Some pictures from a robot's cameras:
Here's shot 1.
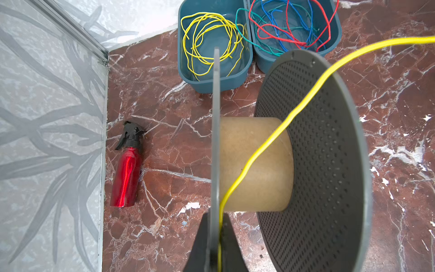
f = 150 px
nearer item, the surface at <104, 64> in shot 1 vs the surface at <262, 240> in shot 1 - the surface at <262, 240> in shot 1
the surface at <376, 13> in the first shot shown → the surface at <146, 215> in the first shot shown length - 68.8 centimeters
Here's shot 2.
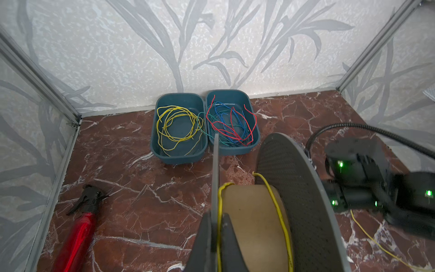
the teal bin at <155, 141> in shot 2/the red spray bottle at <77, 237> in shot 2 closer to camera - the red spray bottle
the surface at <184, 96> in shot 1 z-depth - 39.9 centimeters
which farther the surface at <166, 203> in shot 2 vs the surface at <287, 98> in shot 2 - the surface at <287, 98> in shot 2
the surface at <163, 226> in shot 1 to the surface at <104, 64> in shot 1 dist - 53.5 centimeters
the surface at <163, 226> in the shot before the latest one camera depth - 33.0 centimeters
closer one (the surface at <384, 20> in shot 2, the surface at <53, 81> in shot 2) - the surface at <53, 81> in shot 2
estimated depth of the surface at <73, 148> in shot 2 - 47.8 centimeters
